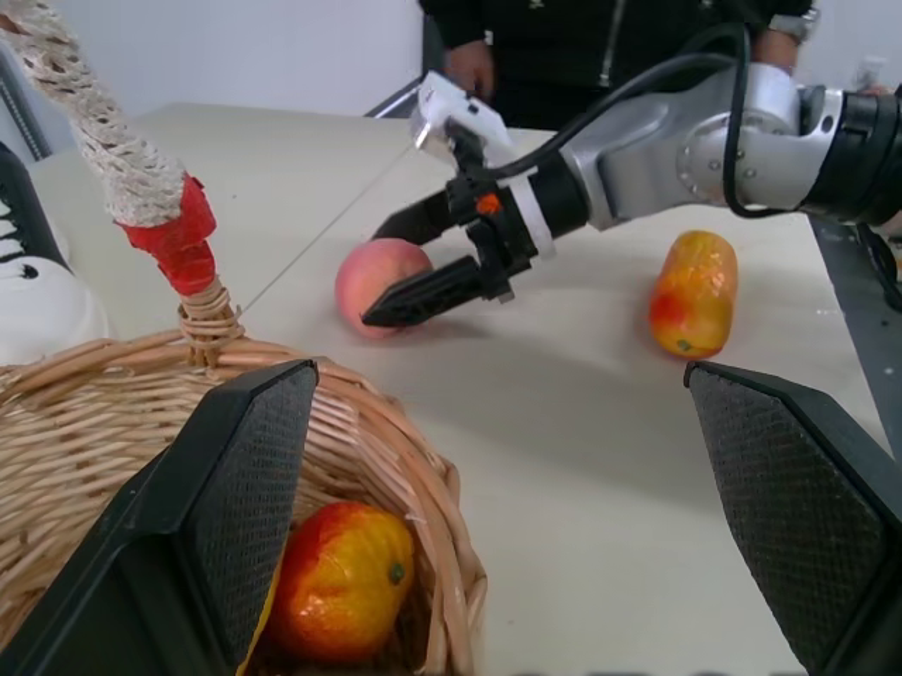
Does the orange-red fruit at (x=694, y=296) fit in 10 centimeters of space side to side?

yep

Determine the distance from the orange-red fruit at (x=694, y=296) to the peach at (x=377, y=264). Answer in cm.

Roughly 18.3 centimeters.

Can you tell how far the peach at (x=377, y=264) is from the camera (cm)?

Roughly 32.8 centimeters.

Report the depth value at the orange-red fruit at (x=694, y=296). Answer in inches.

The camera is 12.4 inches from the orange-red fruit at (x=694, y=296).

